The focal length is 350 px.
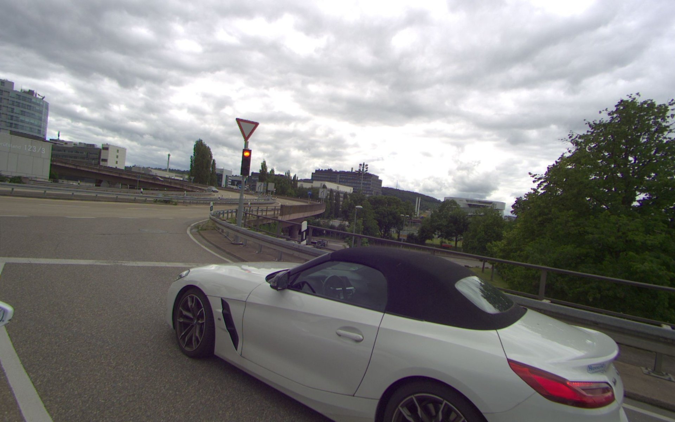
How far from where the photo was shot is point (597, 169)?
1456 centimetres

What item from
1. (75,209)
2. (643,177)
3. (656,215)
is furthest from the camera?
(75,209)

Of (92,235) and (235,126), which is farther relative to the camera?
(235,126)

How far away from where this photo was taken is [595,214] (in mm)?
15177

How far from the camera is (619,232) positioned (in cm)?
1265

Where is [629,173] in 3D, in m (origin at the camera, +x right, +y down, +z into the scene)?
(13.24, -2.07, 15.81)

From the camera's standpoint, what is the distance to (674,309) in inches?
513

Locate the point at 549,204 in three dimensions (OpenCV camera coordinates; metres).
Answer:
(9.40, -0.71, 15.48)

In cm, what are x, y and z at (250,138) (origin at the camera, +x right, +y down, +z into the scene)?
(-325, -290, 1268)

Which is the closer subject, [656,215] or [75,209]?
[656,215]

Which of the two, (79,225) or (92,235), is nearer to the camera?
(92,235)

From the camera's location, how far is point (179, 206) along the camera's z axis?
114 feet

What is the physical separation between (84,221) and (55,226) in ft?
8.99

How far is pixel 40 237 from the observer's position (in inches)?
350

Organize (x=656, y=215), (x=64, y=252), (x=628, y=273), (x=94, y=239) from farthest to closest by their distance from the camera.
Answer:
1. (x=656, y=215)
2. (x=628, y=273)
3. (x=94, y=239)
4. (x=64, y=252)

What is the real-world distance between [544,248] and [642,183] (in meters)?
4.57

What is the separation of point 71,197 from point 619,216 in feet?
110

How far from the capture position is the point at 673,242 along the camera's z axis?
40.6 ft

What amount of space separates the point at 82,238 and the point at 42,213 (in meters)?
7.87

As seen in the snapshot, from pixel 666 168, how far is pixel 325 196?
50131 mm

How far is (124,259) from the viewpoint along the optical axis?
7686 mm

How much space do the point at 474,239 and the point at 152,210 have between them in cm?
4913

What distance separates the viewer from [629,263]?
11.6 m
